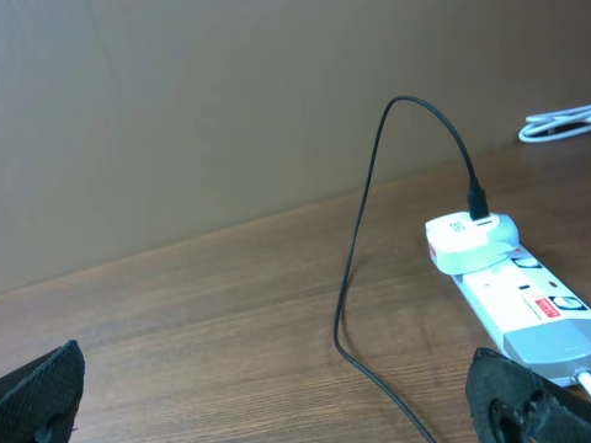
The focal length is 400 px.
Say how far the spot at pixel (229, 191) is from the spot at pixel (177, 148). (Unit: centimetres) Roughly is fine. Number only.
10
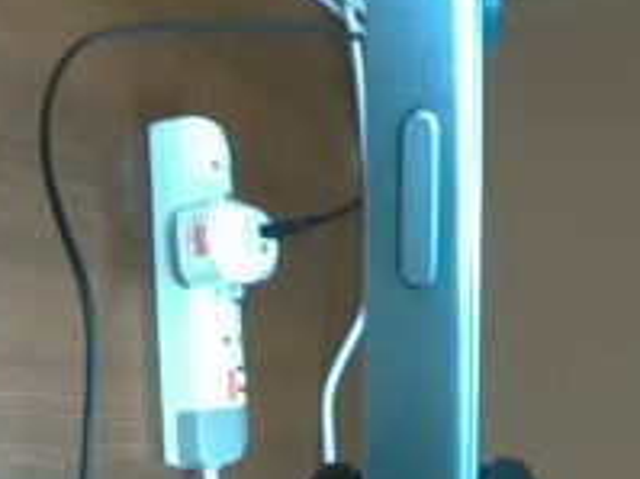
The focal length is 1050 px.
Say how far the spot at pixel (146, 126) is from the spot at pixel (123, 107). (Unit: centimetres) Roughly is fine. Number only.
2
